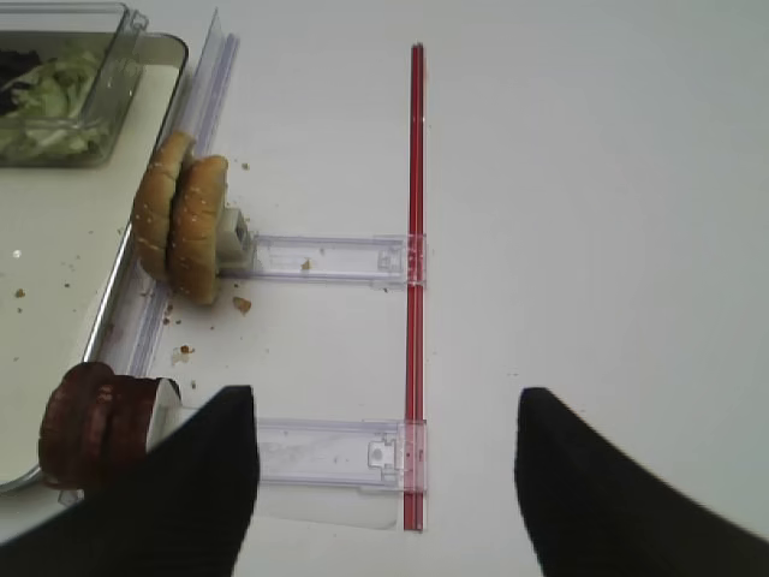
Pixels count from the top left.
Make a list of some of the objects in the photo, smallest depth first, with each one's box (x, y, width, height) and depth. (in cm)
1. red strip: [404, 43, 20, 488], 31.2 cm
2. brown bread bun: [131, 131, 64, 150], 31.4 cm
3. brown bread bun: [167, 156, 61, 148], 32.0 cm
4. clear plastic dispenser rail: [257, 418, 170, 75], 32.4 cm
5. metal tray: [0, 35, 189, 429], 38.9 cm
6. clear plastic dispenser rail: [220, 236, 205, 52], 39.4 cm
7. green lettuce: [0, 49, 109, 112], 44.6 cm
8. clear plastic container: [0, 2, 148, 165], 45.4 cm
9. clear plastic dispenser rail: [126, 11, 113, 365], 46.7 cm

